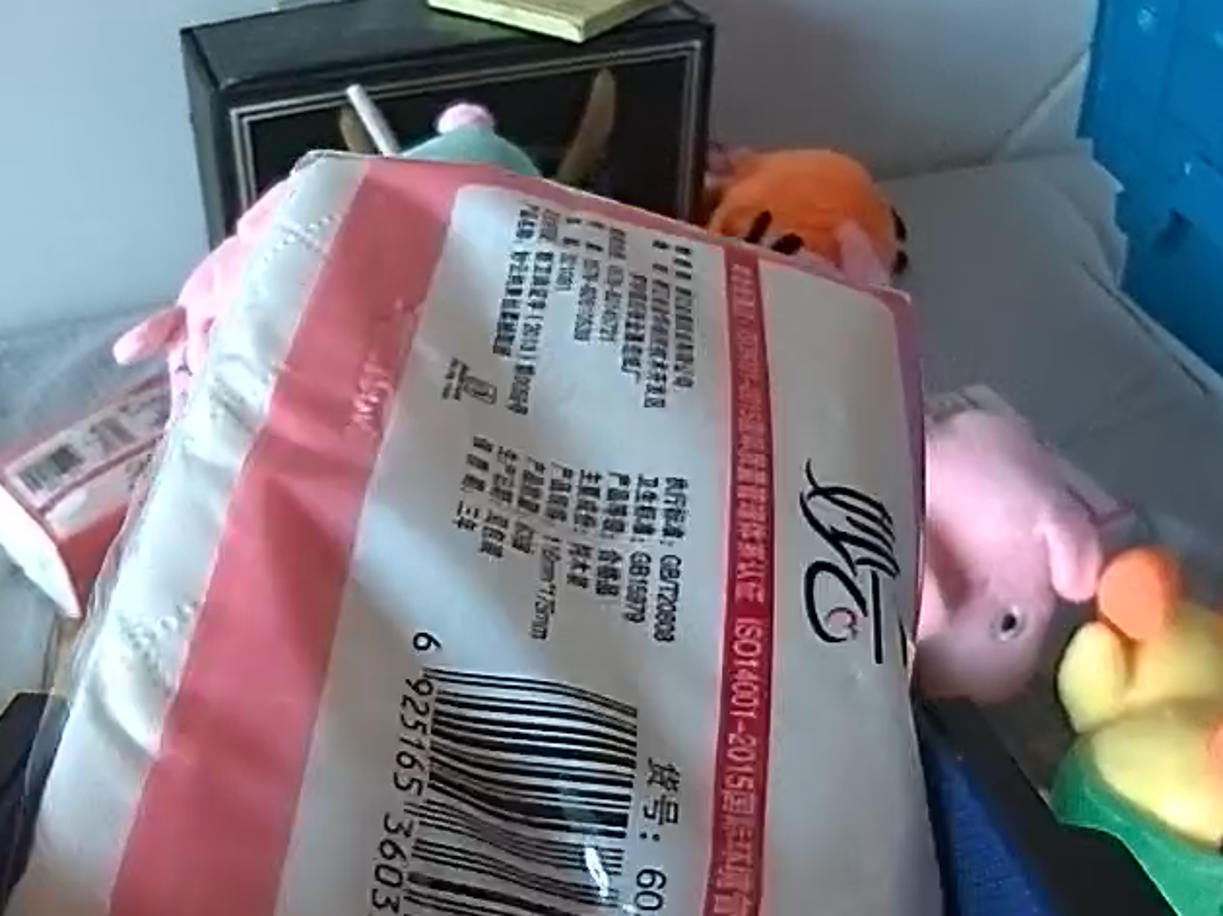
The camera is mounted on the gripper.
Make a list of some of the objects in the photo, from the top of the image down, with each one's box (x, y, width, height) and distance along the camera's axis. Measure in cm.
orange tiger plush toy: [707, 147, 202, 136]; 68.2 cm
pink pig plush toy: [912, 406, 193, 298]; 42.9 cm

